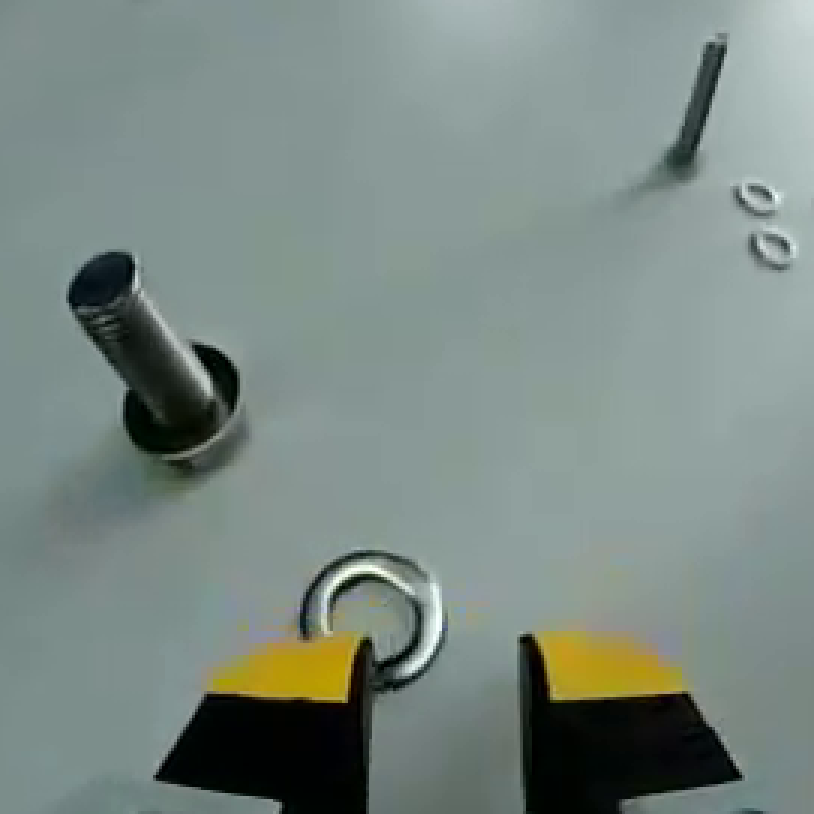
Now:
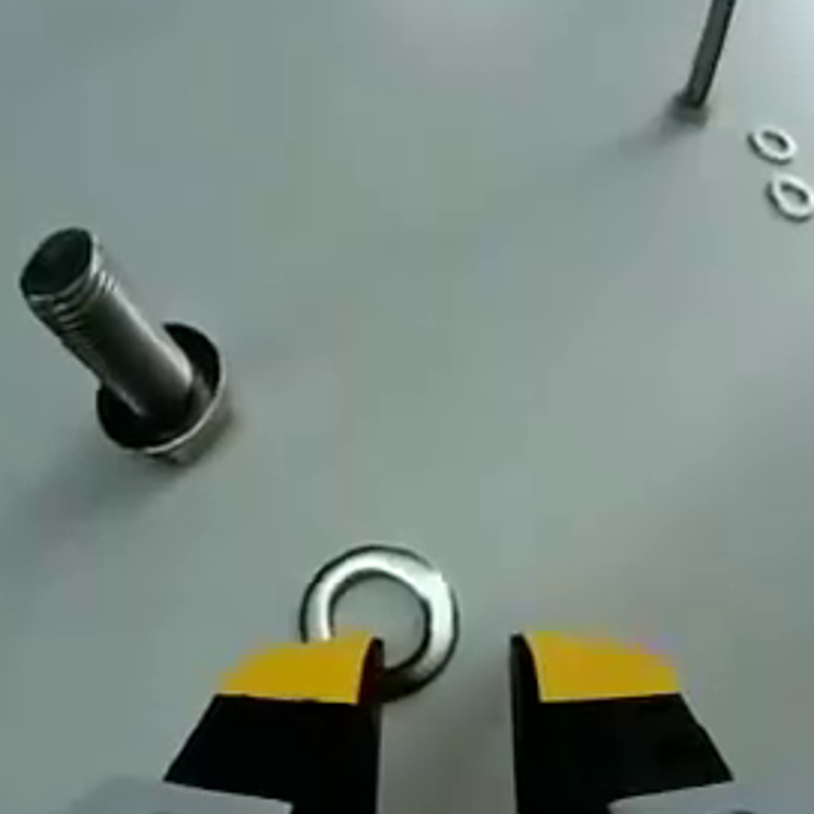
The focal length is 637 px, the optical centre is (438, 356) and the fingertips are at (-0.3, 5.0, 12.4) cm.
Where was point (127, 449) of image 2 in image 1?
[148, 453]
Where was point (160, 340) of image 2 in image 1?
[187, 356]
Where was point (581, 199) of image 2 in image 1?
[575, 245]
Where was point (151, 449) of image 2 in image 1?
[170, 455]
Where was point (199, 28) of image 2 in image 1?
[227, 70]
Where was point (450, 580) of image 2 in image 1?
[439, 585]
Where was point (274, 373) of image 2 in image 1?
[285, 393]
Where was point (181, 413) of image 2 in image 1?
[202, 423]
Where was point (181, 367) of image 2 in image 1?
[204, 382]
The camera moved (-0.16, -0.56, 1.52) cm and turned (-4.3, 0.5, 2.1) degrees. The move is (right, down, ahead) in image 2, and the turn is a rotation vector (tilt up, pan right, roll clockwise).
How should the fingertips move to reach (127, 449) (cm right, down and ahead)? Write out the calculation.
In image 1: (148, 453)
Lens distortion: large, but it mostly cancels out here
Without the rotation = (148, 453) rotated by (4.3, -0.5, -2.1) degrees = (147, 415)
Shift in y = 415 − 449 = -34 px
Pixels from centre = 415 − 356 = 59 px
Depth = (focal length × move down − pixels from centre × move ahead) / shift = (637 × (-0.56) − 59 × 1.52) / (-34) = (-356.72 − 89.68) / (-34) = -446.4 / (-34) = 13.1 cm
Right of the camera ≈ -7.0 cm
Down from the camera ≈ 2.1 cm
From the fingertips = (right, down, depth) − fingertips = (-7.0, 2.1, 13.1) − (-0.3, 5.0, 12.4) = (-6.7, -2.9, 0.7) cm
Between the fingers? no
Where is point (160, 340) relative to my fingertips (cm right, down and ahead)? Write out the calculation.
In image 1: (187, 356)
Lens distortion: large, but it mostly cancels out here
Without the rotation = (187, 356) rotated by (4.3, -0.5, -2.1) degrees = (179, 317)
Shift in y = 317 − 340 = -23 px
Pixels from centre = 317 − 356 = -39 px
Depth = (focal length × move down − pixels from centre × move ahead) / shift = (637 × (-0.56) − (-39) × 1.52) / (-23) = (-356.72 − (-59.28)) / (-23) = -297.44 / (-23) = 12.9 cm
Right of the camera ≈ -6.1 cm
Down from the camera ≈ -0.3 cm
From the fingertips = (right, down, depth) − fingertips = (-6.1, -0.3, 12.9) − (-0.3, 5.0, 12.4) = (-5.8, -5.3, 0.5) cm
Between the fingers? no
